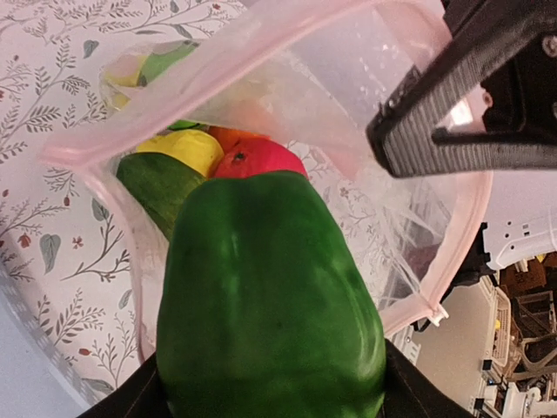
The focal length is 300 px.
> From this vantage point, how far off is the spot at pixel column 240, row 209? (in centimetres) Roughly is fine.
8 centimetres
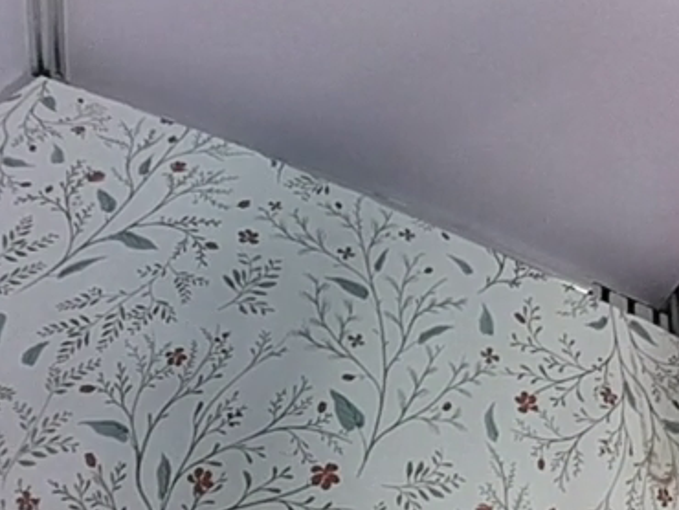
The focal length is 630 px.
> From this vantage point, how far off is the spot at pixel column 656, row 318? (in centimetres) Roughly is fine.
56 centimetres
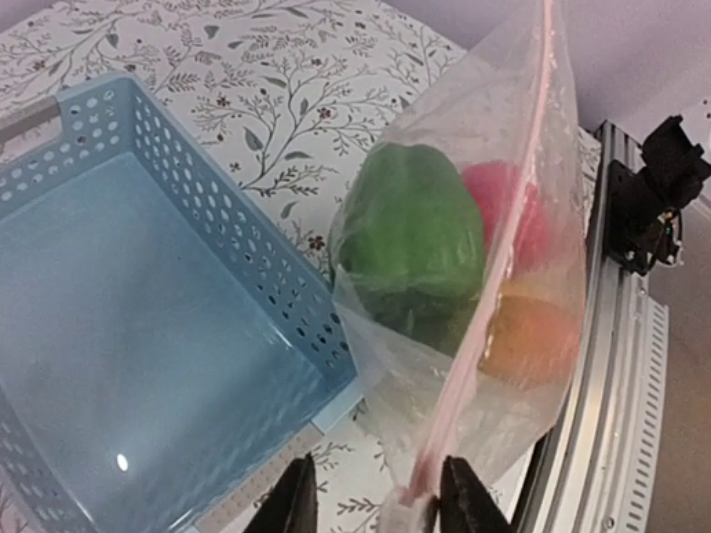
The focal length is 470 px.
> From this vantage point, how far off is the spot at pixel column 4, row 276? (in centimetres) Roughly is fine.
29 centimetres
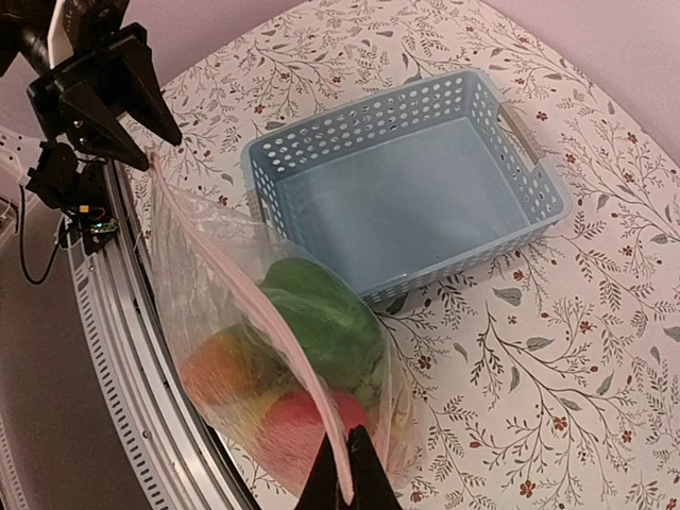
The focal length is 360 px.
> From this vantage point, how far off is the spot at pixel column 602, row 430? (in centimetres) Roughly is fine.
28 centimetres
